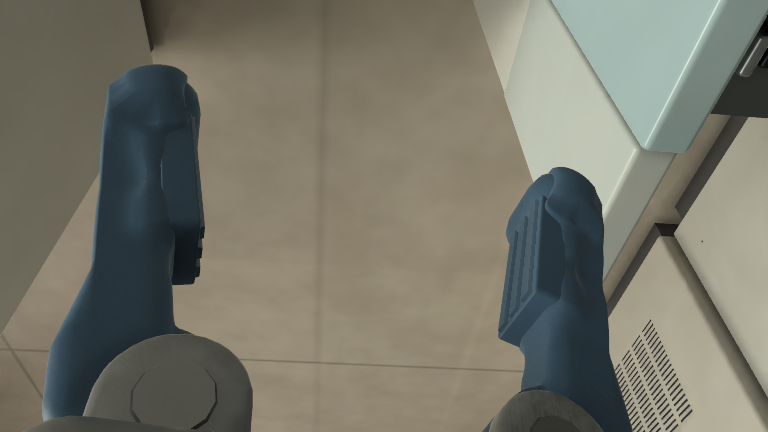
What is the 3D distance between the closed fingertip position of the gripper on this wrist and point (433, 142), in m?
1.377

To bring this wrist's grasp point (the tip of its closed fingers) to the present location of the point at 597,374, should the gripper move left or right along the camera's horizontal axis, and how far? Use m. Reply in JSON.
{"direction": "right", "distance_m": 0.038}

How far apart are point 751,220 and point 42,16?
4.907 feet

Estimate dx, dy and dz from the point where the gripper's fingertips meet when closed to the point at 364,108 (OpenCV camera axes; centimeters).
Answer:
(-4.7, -26.6, 128.2)

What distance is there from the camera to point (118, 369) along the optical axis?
2.46 inches

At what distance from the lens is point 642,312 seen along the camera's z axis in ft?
5.447

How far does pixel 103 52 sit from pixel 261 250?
89.5cm

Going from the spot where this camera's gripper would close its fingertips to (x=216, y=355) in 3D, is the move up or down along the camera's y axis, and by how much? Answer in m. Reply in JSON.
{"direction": "down", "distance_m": 0.030}

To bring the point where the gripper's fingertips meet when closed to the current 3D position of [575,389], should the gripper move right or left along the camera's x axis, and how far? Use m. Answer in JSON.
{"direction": "right", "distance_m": 0.033}

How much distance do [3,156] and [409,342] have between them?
1.641 meters

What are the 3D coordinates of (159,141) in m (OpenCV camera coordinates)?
(-0.039, -0.013, 0.093)

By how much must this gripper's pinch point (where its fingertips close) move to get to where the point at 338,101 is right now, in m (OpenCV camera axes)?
(-0.113, -0.281, 1.267)

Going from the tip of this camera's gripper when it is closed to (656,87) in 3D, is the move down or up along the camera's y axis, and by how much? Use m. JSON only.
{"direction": "up", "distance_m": 0.037}

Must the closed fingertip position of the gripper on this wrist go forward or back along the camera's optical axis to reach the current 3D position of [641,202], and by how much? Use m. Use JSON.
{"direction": "forward", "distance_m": 0.121}

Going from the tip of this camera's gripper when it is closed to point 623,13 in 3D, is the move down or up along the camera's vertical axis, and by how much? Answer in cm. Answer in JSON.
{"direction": "up", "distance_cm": 7.7}

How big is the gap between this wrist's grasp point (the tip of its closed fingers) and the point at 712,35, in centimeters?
14.0

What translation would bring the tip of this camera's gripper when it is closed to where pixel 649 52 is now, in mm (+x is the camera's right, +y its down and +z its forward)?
(110, -52, 95)

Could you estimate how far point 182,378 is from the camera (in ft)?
0.208

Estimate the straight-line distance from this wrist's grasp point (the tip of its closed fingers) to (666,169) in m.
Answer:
0.165

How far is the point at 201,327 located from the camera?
2.041 m
